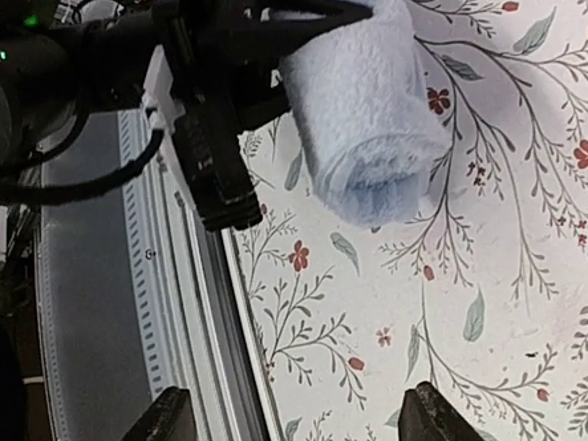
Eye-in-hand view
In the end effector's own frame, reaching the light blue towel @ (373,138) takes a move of 3.0 centimetres right, 2.7 centimetres up and 9.7 centimetres forward.
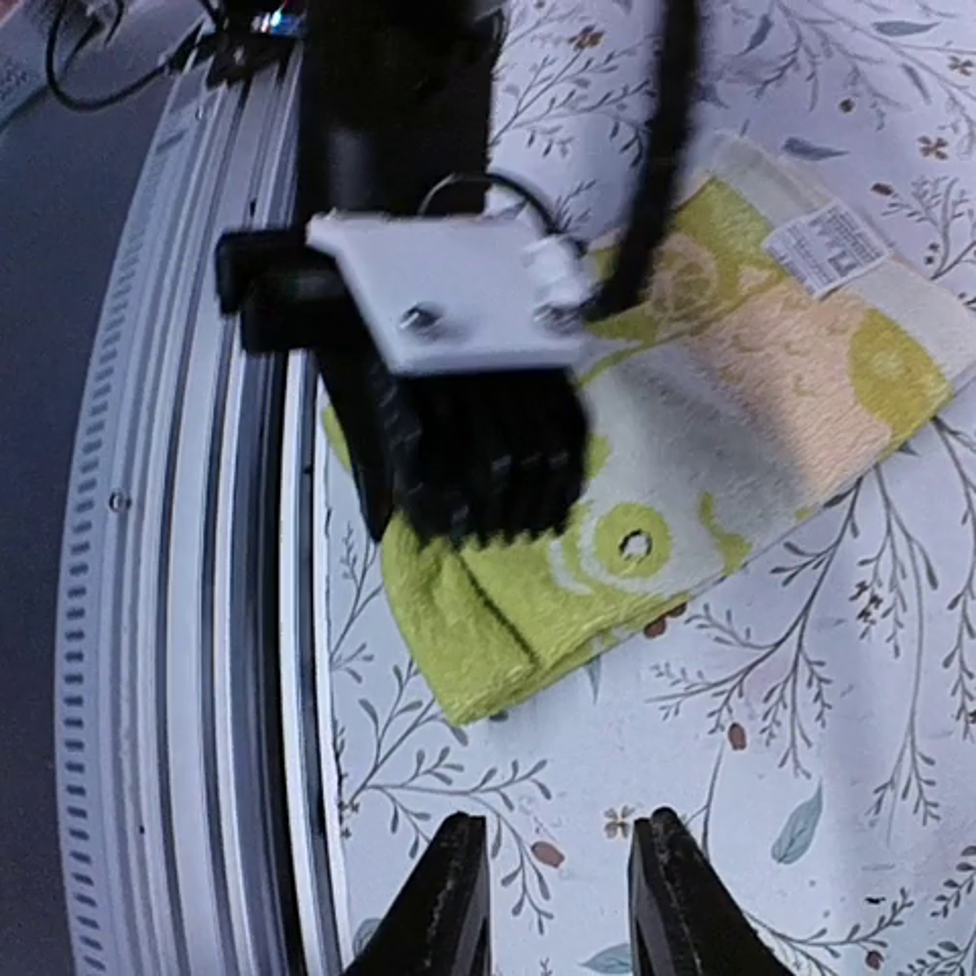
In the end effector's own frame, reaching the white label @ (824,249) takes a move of 9.2 centimetres right, 6.8 centimetres up and 16.3 centimetres forward.
